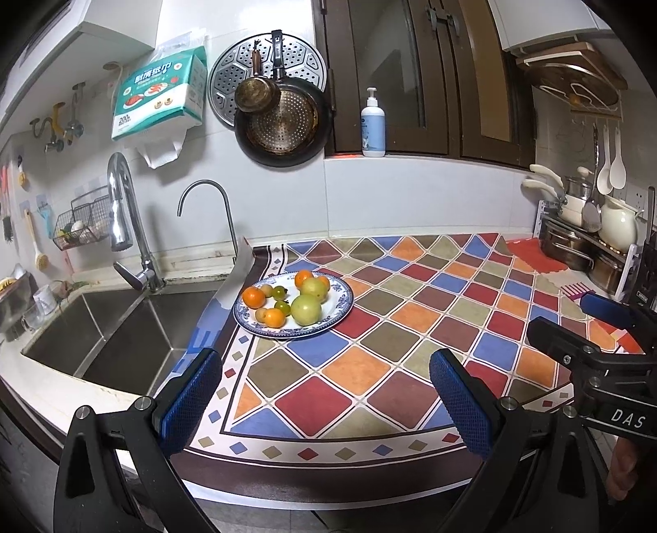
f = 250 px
Relative to the camera, is the point at (x=359, y=365) farther off than the point at (x=329, y=305)?
no
Would the point at (x=276, y=74) be farther from the viewpoint than the point at (x=295, y=409)?
yes
What's the distance to the point at (x=186, y=265) from the camera position? Give it in centimeters.
approx. 66.3 cm
Give me the range from the camera to the point at (x=260, y=74). Give it in centimeters.
approx. 43.9 cm
Straight-line distance, the point at (x=260, y=74) to the point at (x=329, y=305)? Give it in centimeters.
approx. 56.1 cm
Say whether the point at (x=384, y=221) is located less than 30 cm from the camera that shot this.
no
